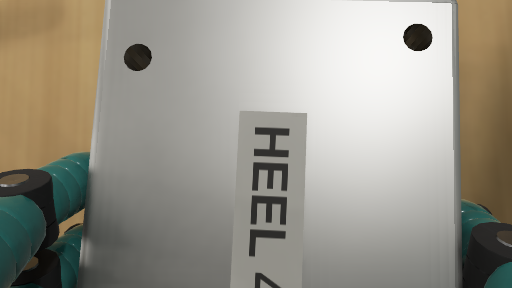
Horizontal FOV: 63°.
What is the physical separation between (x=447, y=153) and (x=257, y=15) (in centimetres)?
6.3

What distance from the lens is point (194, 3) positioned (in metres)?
0.118

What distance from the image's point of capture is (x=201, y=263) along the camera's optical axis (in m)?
0.108

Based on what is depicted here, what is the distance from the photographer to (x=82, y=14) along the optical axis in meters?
0.205

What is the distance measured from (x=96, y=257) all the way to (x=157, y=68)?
2.07 inches

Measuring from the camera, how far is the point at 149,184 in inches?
4.38

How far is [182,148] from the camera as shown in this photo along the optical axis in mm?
112

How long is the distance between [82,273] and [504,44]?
198 millimetres

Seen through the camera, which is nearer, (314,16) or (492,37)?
(314,16)

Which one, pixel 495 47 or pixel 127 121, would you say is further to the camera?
pixel 495 47

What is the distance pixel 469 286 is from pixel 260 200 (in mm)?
55

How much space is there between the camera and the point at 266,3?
0.382ft

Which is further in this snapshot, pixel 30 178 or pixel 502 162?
pixel 502 162

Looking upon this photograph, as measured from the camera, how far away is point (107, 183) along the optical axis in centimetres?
11.2

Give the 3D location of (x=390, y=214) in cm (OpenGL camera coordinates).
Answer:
(3.4, -1.8, -10.8)

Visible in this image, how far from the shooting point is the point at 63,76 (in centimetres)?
20.1

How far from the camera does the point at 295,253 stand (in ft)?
0.351

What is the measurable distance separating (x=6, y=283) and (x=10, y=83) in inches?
5.96

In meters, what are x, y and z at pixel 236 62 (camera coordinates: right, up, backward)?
(-0.005, 0.022, -0.115)

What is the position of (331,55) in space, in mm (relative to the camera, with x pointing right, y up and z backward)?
(20, 24, -114)
